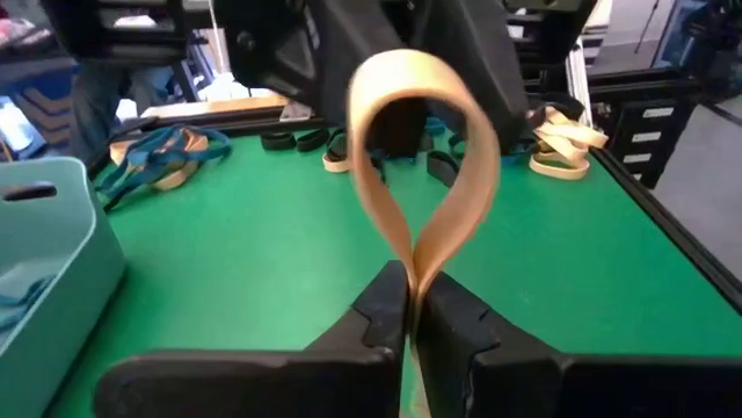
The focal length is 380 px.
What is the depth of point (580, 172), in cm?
44.2
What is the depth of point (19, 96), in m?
2.486
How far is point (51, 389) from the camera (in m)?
0.291
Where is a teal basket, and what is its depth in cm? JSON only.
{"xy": [60, 249], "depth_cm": 40.9}
